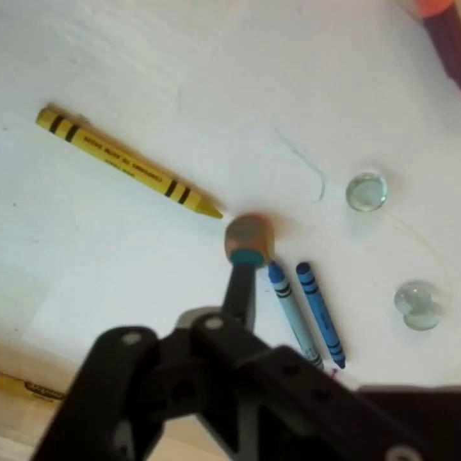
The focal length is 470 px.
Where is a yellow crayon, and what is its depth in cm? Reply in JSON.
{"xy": [126, 165], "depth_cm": 20.1}
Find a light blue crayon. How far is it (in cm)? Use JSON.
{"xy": [294, 314], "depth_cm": 25.4}
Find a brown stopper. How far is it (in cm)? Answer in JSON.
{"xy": [249, 232], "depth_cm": 21.5}
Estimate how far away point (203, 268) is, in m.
0.245
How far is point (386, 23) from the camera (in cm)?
16.3
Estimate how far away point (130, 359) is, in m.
0.101
